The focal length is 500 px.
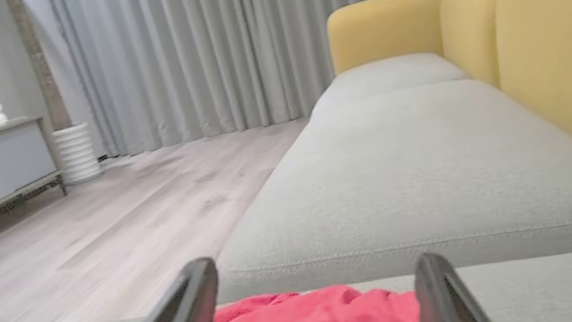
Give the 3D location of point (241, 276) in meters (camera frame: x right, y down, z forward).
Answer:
(-0.056, 0.144, 0.611)

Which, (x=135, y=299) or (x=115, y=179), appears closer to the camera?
(x=135, y=299)

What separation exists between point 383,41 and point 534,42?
163.0 centimetres

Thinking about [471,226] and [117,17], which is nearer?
[471,226]

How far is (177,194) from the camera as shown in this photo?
2.429 metres

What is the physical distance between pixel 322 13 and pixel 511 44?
2.361 m

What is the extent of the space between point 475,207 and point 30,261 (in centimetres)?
188.3

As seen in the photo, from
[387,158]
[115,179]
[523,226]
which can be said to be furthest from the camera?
[115,179]

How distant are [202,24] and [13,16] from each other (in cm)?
117.4

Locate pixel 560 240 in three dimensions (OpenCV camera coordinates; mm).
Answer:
(302, 87, 526)

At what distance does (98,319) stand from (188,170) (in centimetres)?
161.2

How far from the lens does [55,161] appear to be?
3072mm

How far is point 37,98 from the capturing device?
11.409 feet

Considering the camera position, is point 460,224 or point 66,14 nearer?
point 460,224

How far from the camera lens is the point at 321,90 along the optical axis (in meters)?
3.657

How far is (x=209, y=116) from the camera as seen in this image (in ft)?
12.630

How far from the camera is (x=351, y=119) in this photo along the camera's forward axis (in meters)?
1.182

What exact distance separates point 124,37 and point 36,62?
29.51 inches

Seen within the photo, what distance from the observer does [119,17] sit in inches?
149.04

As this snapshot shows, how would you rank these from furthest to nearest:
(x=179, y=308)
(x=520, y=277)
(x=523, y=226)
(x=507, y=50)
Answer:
(x=507, y=50)
(x=523, y=226)
(x=520, y=277)
(x=179, y=308)

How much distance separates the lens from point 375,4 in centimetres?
269.9

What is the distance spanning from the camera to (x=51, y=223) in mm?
2469

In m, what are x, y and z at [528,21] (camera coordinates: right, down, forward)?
(0.537, -0.307, 1.126)
